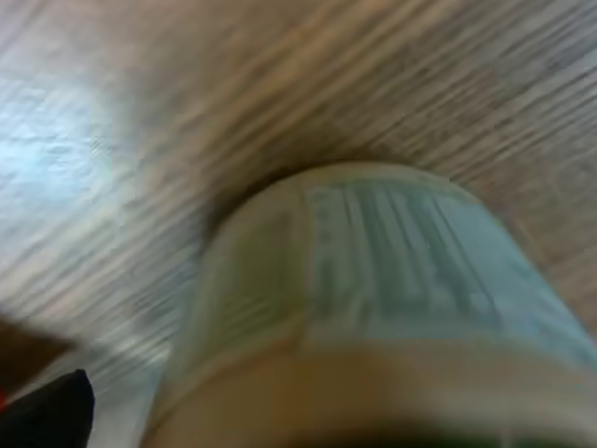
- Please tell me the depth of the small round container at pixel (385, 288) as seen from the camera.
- It's 62 millimetres away.
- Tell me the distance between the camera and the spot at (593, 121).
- Maybe 83 millimetres.
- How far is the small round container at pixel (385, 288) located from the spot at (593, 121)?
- Approximately 55 millimetres.
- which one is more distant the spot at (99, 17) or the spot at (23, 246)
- The spot at (23, 246) is more distant.
